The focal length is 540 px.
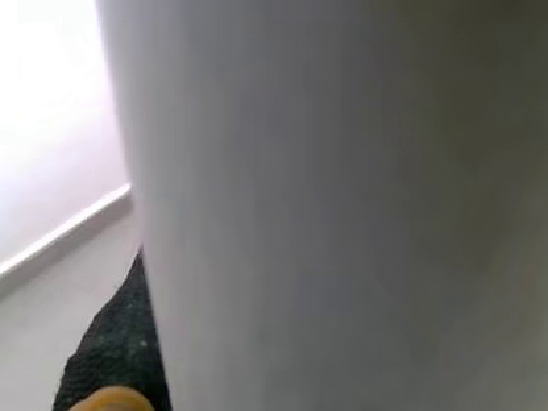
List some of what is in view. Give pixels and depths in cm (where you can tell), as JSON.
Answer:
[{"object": "orange band", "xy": [112, 403]}, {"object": "leg", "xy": [376, 185], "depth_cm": 4.7}]

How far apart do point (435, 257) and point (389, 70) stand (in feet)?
0.058

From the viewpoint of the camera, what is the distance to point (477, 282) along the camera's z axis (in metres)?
0.050

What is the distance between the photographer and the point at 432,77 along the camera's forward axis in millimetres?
43

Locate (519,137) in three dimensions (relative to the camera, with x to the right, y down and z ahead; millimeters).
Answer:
(21, -6, 45)

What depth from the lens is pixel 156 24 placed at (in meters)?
0.048

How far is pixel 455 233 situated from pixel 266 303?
0.020 metres

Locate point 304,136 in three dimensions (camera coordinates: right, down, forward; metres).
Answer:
(0.003, -0.006, 0.046)

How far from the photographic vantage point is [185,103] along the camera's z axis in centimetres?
4.9

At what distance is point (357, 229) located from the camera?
0.049m

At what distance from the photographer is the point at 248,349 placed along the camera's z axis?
0.192 feet

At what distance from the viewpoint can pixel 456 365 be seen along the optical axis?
0.181ft

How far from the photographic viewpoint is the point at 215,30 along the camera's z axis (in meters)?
0.045
